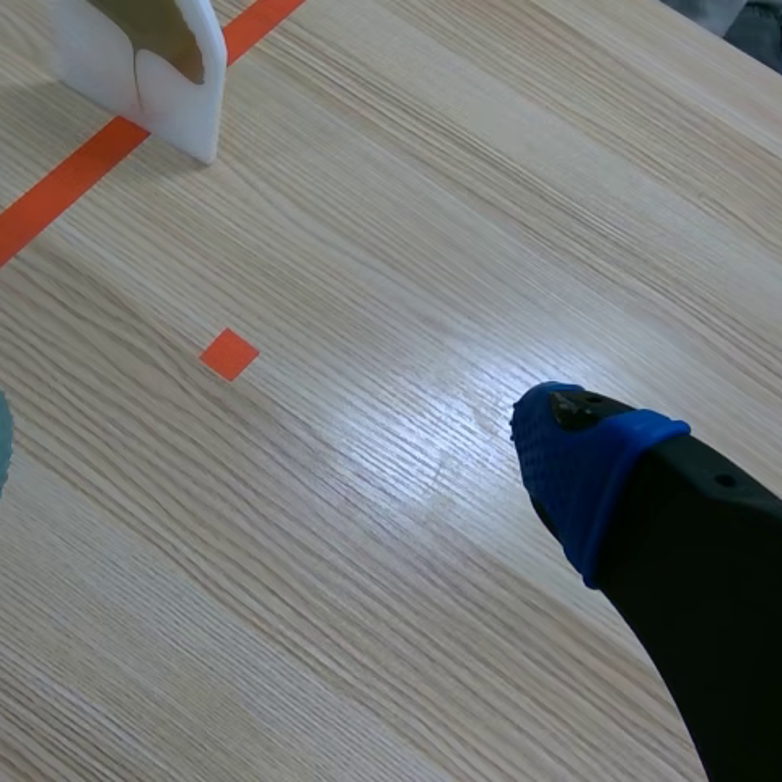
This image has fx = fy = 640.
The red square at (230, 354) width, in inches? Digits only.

0.7

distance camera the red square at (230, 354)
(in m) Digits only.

0.293

